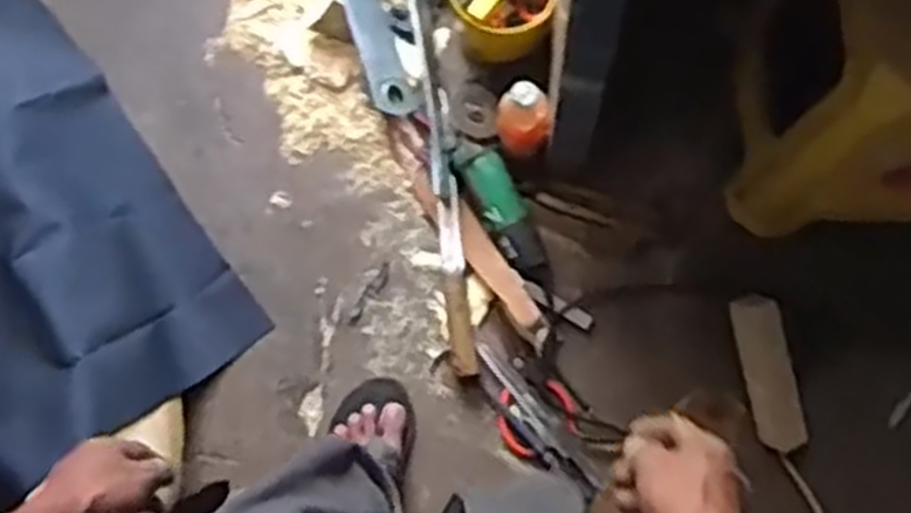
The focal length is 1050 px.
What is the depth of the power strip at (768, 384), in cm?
135.4
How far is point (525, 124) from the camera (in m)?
1.358
